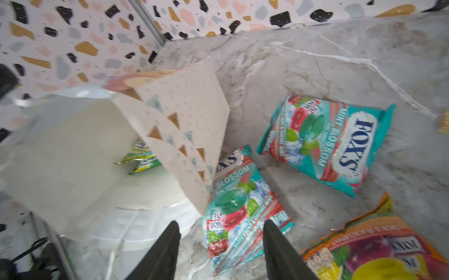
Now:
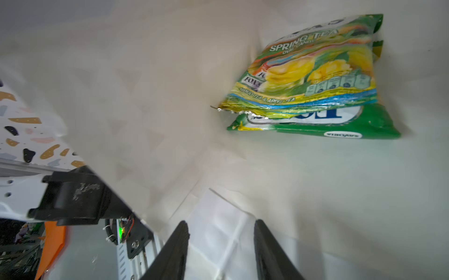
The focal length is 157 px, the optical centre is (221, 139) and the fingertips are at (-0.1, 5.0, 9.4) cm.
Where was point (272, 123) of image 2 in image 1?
[152, 161]
